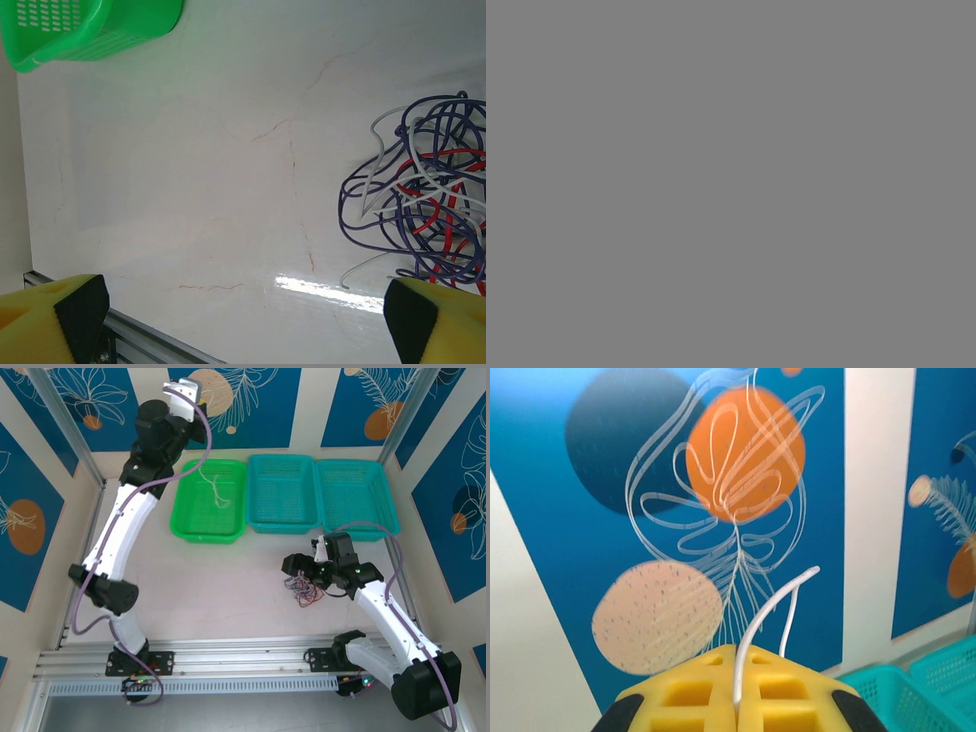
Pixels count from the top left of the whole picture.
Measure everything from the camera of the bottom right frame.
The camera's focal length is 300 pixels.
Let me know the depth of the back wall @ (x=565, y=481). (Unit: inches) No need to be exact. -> Roughly 12 inches from the viewpoint.
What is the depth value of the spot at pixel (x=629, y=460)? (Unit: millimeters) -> Somewhere near 324 millimeters.
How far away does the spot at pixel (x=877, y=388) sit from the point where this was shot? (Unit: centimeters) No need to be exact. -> It's 41 centimeters away.
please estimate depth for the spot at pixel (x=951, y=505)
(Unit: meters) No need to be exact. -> The spot at pixel (x=951, y=505) sits about 0.55 meters away.
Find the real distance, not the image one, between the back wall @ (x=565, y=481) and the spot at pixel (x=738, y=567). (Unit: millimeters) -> Somewhere around 232 millimeters.
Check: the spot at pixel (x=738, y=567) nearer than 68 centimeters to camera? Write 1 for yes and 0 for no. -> 1
